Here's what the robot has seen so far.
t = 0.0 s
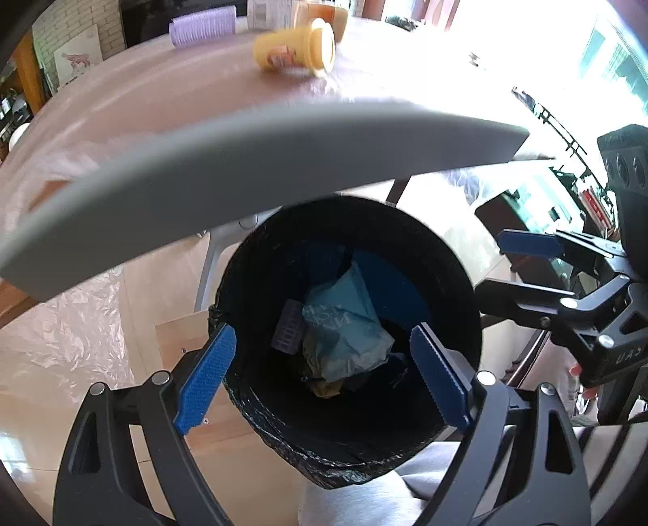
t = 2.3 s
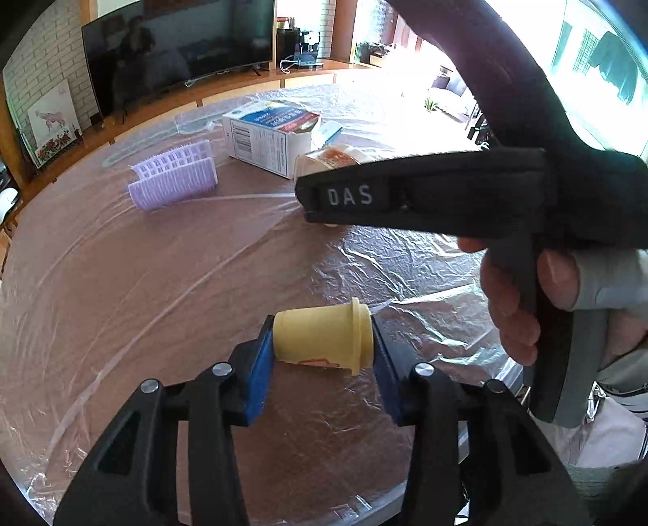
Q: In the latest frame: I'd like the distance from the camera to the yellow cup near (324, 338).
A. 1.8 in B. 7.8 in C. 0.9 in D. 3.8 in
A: D
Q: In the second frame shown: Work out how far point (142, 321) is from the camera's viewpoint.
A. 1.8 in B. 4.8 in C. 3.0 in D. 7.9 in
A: B
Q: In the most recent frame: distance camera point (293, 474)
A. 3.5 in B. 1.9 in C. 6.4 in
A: A
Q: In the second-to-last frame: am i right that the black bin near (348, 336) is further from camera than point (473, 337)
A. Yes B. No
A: A
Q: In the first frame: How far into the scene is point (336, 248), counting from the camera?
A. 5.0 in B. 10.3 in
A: B
